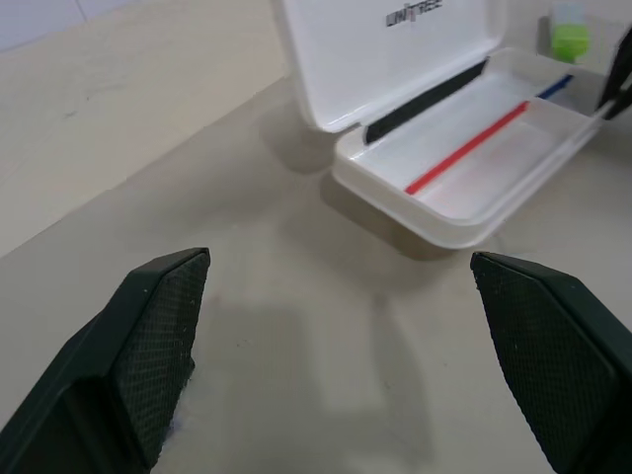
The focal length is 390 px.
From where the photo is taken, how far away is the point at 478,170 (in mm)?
219

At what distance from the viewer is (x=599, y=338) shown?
0.201 feet

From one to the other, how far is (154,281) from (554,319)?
7.3 cm

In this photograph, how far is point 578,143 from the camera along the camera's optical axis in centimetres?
21.6

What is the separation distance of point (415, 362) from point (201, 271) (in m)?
0.11

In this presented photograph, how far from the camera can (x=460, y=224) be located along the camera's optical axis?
0.561 ft

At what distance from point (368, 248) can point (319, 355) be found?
63 millimetres

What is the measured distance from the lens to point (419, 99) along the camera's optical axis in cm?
24.5

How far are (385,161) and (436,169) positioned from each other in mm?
29

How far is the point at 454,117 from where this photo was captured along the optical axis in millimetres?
252

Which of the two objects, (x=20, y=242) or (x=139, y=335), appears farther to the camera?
(x=20, y=242)

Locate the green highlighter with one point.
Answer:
(571, 29)

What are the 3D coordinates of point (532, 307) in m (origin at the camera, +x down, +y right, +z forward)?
(0.014, 0.043, 0.076)

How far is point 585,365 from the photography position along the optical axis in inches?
2.46

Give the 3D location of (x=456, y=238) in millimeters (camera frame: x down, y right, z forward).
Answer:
(0, 63, 175)

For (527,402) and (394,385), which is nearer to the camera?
(527,402)

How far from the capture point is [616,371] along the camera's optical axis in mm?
56

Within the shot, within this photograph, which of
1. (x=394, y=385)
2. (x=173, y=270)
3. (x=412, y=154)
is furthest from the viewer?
(x=412, y=154)
